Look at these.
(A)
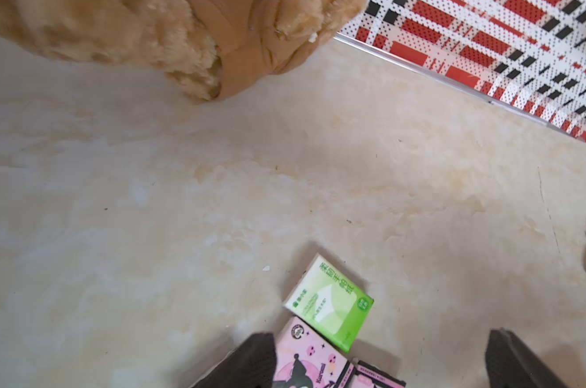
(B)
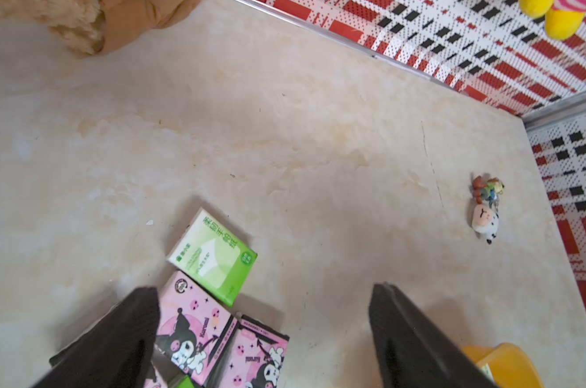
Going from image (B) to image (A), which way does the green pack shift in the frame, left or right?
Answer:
right
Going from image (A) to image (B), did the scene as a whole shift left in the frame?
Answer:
yes
